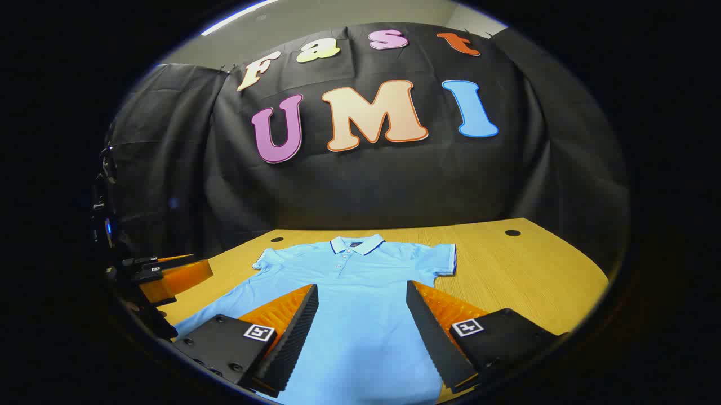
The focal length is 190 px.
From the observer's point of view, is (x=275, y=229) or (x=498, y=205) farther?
(x=275, y=229)

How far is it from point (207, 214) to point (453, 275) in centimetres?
113.9

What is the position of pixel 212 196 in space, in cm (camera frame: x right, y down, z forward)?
(-81.4, -7.0, 73.2)

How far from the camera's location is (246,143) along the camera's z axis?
25.44 inches

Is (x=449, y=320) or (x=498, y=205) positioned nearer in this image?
(x=449, y=320)

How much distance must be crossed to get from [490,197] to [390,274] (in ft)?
1.664

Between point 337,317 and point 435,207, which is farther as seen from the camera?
point 435,207

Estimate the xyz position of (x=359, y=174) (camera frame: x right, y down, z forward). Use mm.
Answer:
(-7, -131, 629)

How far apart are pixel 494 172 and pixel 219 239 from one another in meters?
1.395

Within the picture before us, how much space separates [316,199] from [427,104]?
0.592 meters

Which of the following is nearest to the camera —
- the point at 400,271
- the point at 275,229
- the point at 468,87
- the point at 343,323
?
the point at 343,323

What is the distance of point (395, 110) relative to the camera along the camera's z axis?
547 millimetres

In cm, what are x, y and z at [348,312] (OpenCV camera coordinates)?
(-2.1, 19.7, 25.0)

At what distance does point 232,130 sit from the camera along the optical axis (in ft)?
2.077

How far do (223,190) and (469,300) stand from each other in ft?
3.501

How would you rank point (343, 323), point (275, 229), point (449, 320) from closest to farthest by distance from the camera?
point (449, 320) → point (343, 323) → point (275, 229)

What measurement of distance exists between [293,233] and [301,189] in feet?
0.732

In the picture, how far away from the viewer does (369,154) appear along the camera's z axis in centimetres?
60.2

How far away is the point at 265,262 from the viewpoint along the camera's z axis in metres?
0.430

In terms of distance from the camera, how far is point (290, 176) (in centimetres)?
67.4

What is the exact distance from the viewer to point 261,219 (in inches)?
29.82

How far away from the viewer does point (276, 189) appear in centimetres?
70.1

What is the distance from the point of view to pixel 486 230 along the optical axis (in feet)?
1.571
